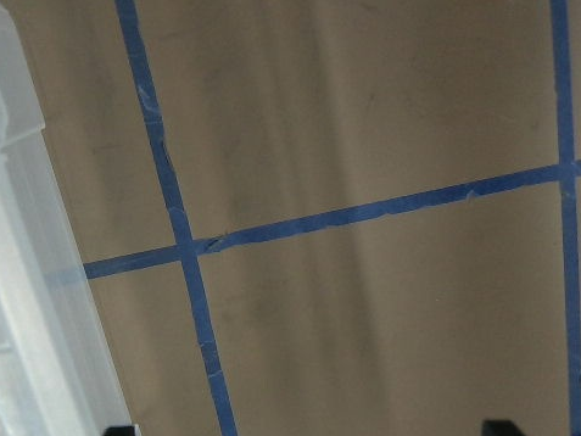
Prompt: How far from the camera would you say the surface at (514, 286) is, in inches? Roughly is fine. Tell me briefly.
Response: From the lens, the surface at (514, 286) is about 15 in away.

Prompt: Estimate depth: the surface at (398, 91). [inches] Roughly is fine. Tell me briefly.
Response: The surface at (398, 91) appears at a camera distance of 13 in.

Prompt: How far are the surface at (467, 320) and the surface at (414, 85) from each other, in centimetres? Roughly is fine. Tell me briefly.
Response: The distance separating the surface at (467, 320) and the surface at (414, 85) is roughly 16 cm.

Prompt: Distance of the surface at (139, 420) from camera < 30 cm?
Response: Nope.

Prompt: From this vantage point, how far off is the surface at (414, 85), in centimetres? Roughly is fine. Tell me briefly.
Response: From the lens, the surface at (414, 85) is about 33 cm away.

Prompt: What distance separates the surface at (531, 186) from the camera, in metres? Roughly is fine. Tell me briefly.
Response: Measured from the camera, the surface at (531, 186) is 0.36 m away.

